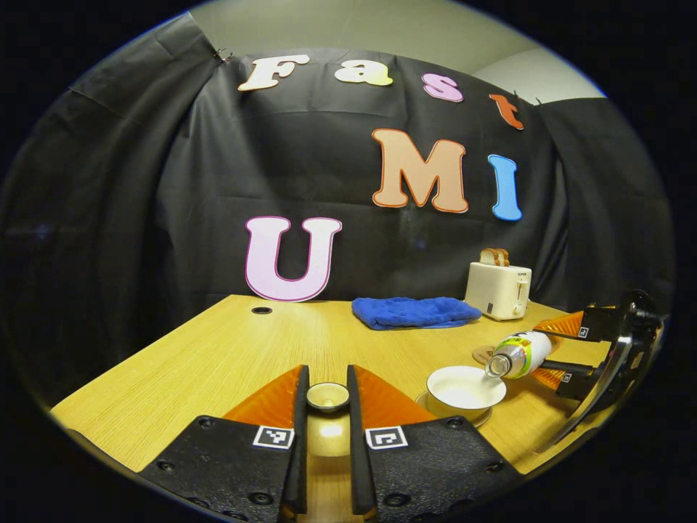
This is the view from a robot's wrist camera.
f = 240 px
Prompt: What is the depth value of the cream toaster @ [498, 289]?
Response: About 581mm.

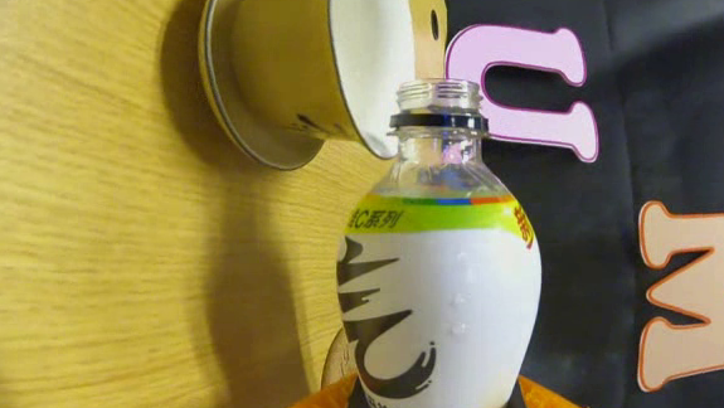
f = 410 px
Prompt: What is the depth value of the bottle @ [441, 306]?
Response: About 97mm.

